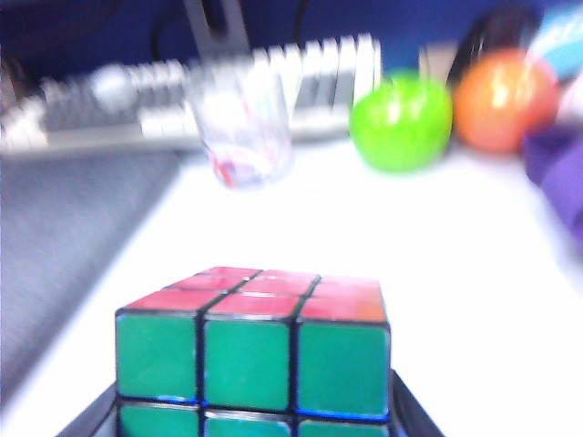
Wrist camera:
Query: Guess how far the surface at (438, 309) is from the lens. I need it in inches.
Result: 9 in
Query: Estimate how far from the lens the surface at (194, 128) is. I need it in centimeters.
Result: 41 cm
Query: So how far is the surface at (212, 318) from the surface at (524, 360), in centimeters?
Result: 18 cm
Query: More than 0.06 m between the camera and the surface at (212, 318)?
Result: yes
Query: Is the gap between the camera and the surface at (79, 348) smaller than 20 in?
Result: yes
